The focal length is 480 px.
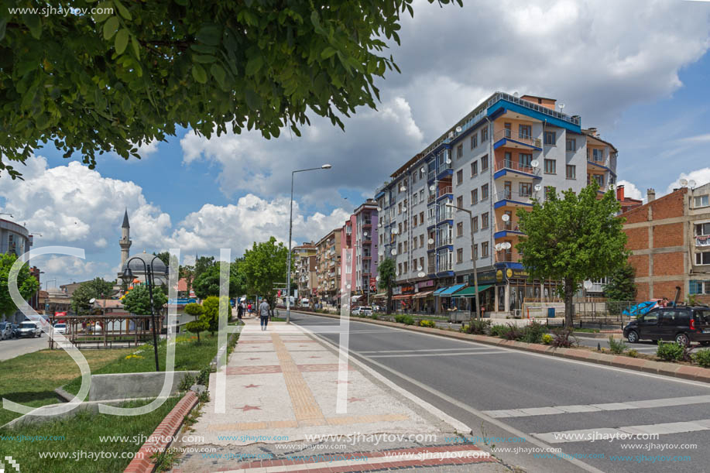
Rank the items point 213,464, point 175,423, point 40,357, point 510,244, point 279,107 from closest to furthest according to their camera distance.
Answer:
point 279,107 < point 213,464 < point 175,423 < point 40,357 < point 510,244

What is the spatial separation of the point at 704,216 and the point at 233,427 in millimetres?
46343

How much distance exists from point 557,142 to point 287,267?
93.7 ft

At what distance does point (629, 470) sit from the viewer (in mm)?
5082

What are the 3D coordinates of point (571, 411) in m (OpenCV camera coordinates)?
(3.42, 2.76, 7.59)

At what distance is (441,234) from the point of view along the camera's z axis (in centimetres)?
5431

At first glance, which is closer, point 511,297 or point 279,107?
point 279,107

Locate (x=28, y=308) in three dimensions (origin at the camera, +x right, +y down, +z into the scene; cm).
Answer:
(-530, 117, 780)

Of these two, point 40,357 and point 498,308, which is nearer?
point 40,357

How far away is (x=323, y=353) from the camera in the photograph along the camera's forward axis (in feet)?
50.9

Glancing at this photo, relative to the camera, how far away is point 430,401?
849 cm

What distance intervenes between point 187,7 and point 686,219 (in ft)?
159

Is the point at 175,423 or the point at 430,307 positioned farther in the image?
the point at 430,307

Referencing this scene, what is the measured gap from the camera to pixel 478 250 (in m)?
46.8

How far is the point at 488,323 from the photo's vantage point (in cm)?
2259

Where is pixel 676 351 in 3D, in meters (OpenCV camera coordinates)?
(8.01, 2.88, 11.99)

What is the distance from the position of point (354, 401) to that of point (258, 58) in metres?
6.23

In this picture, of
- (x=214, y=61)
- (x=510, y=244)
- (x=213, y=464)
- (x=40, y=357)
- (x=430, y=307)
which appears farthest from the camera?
(x=430, y=307)

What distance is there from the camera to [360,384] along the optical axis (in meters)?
9.51

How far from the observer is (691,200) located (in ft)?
137

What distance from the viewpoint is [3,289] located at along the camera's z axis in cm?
2016

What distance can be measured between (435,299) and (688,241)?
83.3ft

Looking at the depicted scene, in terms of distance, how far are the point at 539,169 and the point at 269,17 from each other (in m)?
46.7
